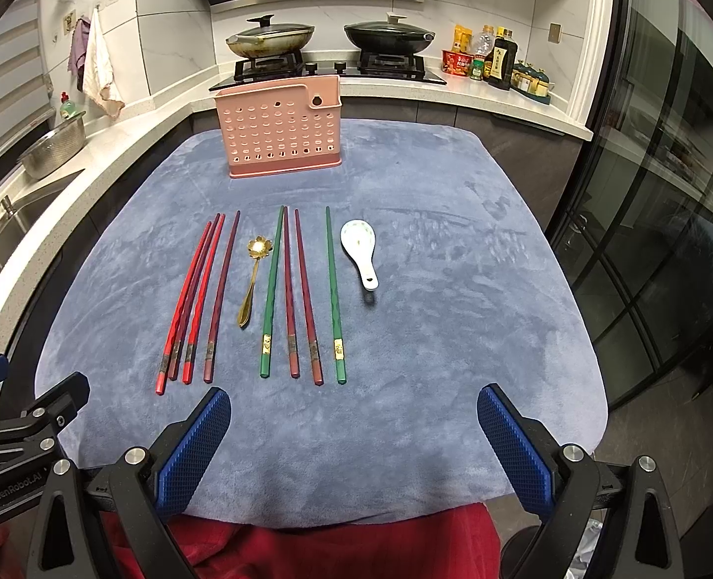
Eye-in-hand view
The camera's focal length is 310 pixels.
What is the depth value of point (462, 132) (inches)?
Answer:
around 24.5in
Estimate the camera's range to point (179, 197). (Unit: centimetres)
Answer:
around 43.0cm
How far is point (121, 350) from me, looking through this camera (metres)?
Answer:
around 0.254m
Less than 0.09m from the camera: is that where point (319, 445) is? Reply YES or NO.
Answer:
NO
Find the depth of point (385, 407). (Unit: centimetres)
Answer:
around 23.2cm
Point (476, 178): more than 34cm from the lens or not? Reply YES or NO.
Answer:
YES
